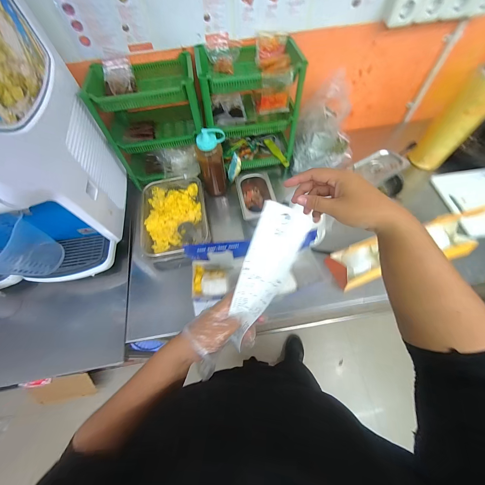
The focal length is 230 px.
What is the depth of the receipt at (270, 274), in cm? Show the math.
Endpoints: (298, 205), (232, 341)
Actual size ≈ 24.2 cm
Apparent size = √((298 − 232)² + (341 − 205)²) = 151 px
Distance = focal length × actual size ÷ apparent size = 230 × 24.2 ÷ 151 = 36.9 cm
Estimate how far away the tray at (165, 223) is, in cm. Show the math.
Endpoints: (174, 178), (174, 254)
Actual size ≈ 26.0 cm
Apparent size = 254 − 178 = 76 px
Distance = focal length × actual size ÷ apparent size = 230 × 26.0 ÷ 76 = 78.7 cm
